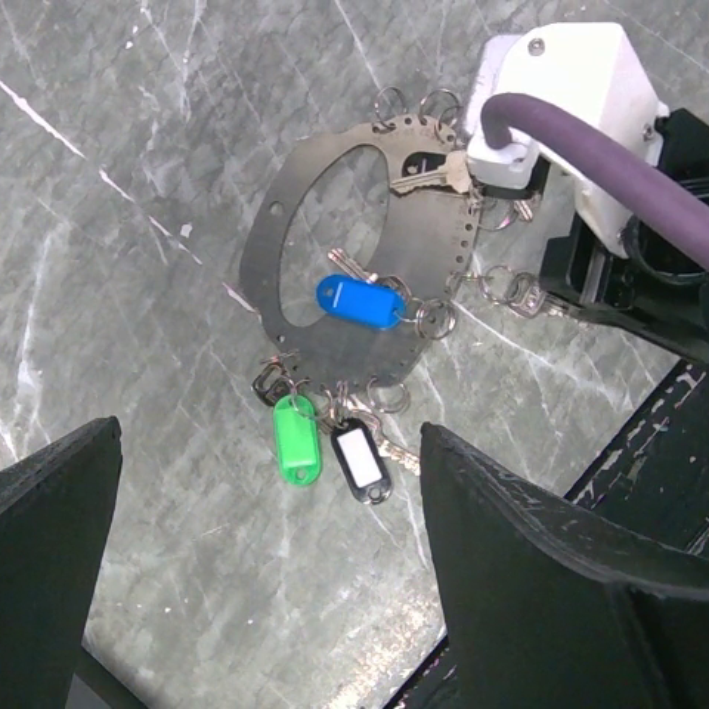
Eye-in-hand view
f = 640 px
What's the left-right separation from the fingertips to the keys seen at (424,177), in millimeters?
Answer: 78 mm right
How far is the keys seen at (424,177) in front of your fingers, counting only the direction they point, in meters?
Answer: 0.230 m
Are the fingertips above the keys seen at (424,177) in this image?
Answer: no
